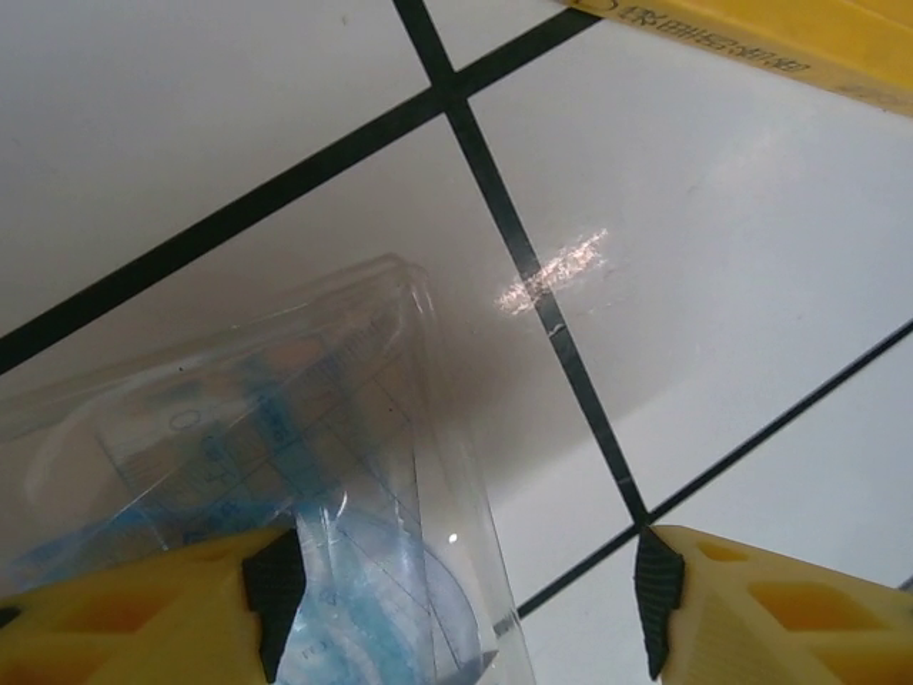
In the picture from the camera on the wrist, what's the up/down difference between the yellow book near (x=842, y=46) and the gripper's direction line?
75 mm up
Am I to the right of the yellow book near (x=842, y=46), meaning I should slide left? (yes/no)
no
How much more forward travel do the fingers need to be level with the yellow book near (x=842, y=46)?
about 34 mm
